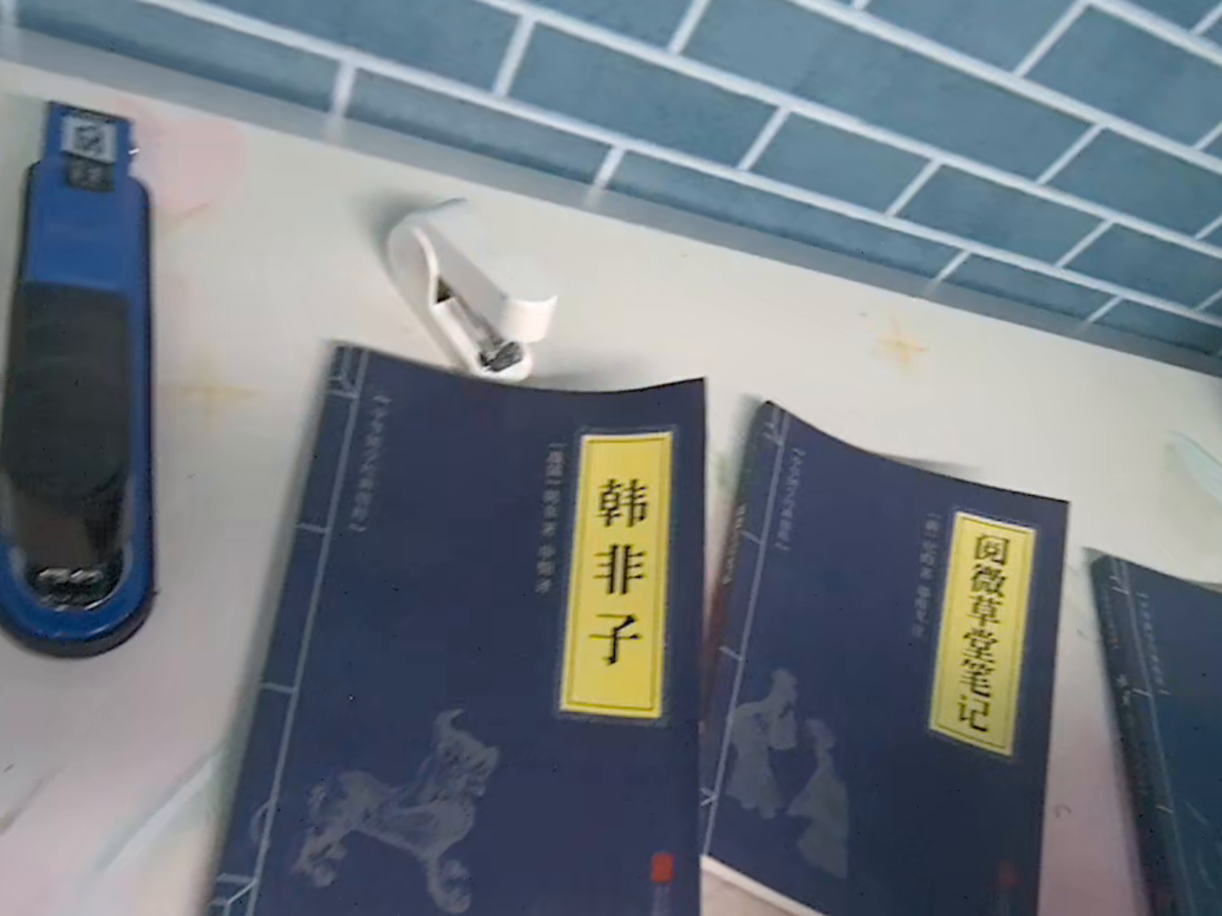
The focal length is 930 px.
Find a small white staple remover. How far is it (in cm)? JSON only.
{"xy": [468, 294], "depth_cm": 31.4}
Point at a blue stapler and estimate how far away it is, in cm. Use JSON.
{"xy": [76, 398], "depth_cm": 21.3}
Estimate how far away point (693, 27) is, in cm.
37.0
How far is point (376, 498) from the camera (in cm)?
28.9
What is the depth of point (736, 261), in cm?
41.9
